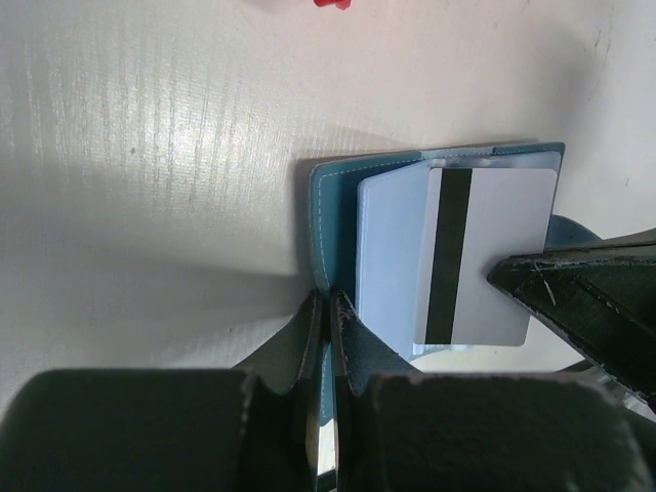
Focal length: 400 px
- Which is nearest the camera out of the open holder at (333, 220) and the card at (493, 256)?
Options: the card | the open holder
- the open holder
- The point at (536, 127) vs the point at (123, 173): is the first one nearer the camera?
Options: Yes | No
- No
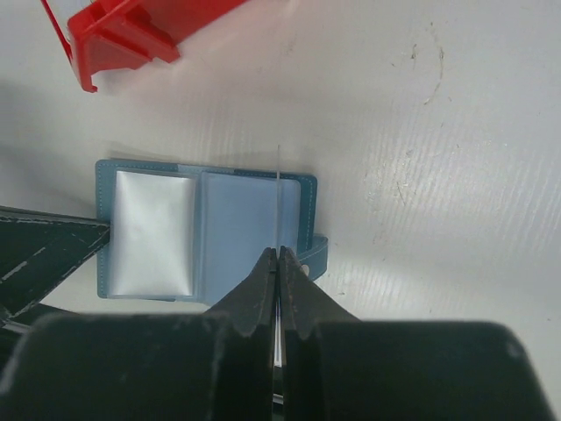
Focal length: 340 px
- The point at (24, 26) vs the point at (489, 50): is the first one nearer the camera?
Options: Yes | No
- No
